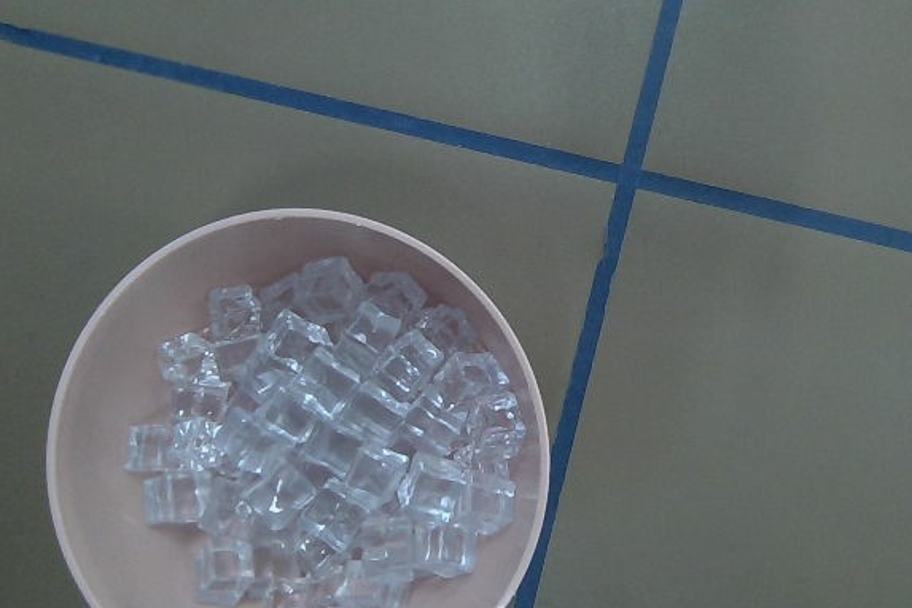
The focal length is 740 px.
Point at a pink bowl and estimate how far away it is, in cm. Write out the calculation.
Location: (132, 569)
Opposite edges: (48, 462), (548, 462)
Size in the image = 548 − 48 = 500 px
True size ≈ 20.1 cm
Distance from the camera = focal length × true size / size in the image = 740 × 20.1 / 500 = 29.7 cm
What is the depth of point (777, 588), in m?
0.38
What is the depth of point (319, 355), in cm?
33.0
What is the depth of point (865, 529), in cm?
38.0
